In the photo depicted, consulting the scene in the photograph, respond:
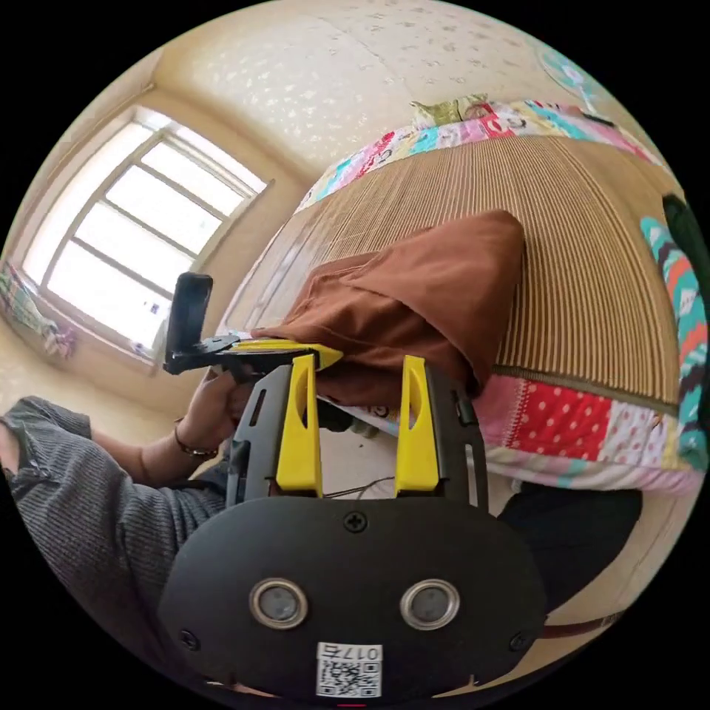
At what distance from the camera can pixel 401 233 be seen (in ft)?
1.250

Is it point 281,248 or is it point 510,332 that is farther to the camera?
point 281,248

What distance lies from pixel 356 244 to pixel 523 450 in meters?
0.522

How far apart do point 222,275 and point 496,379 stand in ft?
6.043

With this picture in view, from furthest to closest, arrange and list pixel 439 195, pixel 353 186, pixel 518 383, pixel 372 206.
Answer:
pixel 353 186 → pixel 372 206 → pixel 439 195 → pixel 518 383

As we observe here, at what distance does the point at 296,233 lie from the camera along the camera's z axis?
33.26 inches

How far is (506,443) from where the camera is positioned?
0.165 meters

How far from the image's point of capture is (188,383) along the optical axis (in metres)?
1.350

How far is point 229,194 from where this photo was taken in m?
1.334

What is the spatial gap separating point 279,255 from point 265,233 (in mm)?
1002

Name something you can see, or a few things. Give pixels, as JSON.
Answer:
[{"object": "pants", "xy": [421, 296]}, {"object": "window", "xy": [126, 243]}]

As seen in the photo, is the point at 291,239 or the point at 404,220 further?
the point at 291,239

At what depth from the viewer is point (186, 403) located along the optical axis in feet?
4.469

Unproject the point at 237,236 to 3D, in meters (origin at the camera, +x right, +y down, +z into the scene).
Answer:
(-0.965, -1.056, 1.371)

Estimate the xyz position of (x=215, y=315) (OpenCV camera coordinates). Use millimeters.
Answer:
(-1100, -382, 1407)

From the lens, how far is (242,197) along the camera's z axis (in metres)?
1.424

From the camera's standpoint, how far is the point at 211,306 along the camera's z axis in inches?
54.28

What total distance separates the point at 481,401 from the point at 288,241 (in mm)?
1019
